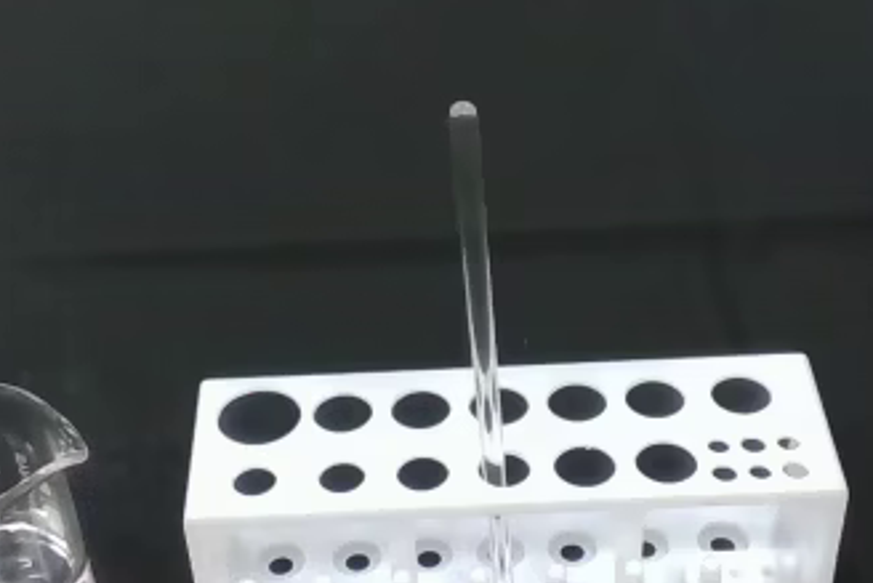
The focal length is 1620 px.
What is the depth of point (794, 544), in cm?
57.4
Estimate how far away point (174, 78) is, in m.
0.94
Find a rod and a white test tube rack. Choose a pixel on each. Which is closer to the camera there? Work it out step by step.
Rod: at (467, 121), depth ~ 45.3 cm
White test tube rack: at (672, 507), depth ~ 55.6 cm
Depths: 45.3 < 55.6
Closer to the camera: rod
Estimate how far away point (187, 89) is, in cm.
92.5
